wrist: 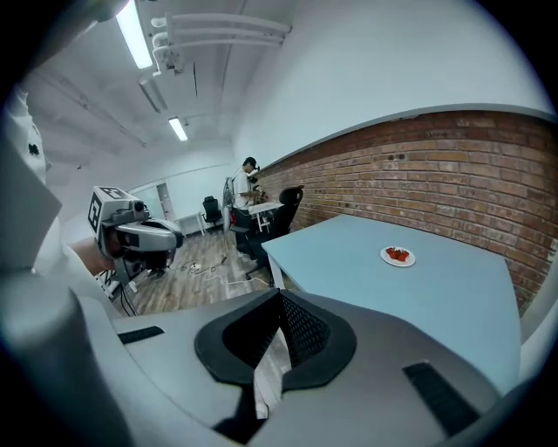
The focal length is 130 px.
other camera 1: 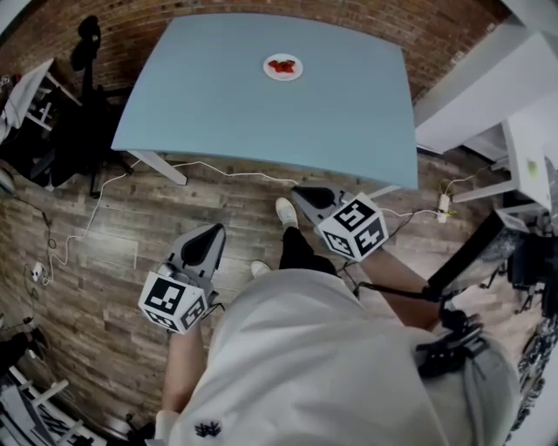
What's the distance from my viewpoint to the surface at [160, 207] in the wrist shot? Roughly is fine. 3.32 m
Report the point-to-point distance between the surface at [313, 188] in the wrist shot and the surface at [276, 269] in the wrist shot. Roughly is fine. 0.96 m
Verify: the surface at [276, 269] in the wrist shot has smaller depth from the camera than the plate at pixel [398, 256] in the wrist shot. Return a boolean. False
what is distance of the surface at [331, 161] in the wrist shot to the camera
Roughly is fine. 1.08 m
